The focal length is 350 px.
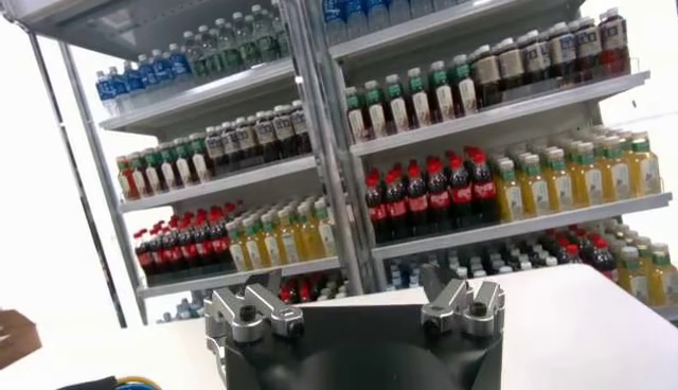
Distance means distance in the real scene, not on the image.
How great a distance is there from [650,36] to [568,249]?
35.08 inches

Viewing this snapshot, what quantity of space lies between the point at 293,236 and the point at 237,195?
0.501m

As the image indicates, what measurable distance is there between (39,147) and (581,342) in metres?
2.963

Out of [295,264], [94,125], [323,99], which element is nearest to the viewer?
[323,99]

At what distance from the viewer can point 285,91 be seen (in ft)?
4.929

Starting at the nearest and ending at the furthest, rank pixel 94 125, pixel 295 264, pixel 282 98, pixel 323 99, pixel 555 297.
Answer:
pixel 555 297, pixel 323 99, pixel 295 264, pixel 282 98, pixel 94 125

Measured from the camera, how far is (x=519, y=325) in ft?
1.536

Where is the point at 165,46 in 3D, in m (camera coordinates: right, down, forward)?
(-0.821, -0.711, 1.619)

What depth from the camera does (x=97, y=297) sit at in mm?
2359

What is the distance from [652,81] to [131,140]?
8.329ft

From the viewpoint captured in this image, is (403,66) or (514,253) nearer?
(514,253)

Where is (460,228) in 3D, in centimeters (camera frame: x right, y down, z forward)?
(38.9, 9.6, 116.1)

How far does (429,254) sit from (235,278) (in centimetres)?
74.4

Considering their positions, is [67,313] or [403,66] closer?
[403,66]

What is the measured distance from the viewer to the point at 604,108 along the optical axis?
1330 millimetres

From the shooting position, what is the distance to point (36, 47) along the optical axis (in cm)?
130.4

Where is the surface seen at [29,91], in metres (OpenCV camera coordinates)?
(-1.993, -0.684, 2.218)

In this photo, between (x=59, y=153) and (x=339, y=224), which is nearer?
(x=339, y=224)

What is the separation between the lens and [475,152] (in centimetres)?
120.6

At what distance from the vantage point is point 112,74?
1411 mm

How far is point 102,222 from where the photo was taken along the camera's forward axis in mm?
2261

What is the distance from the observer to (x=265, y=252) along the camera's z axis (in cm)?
131.9

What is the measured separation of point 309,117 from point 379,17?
1.462 ft
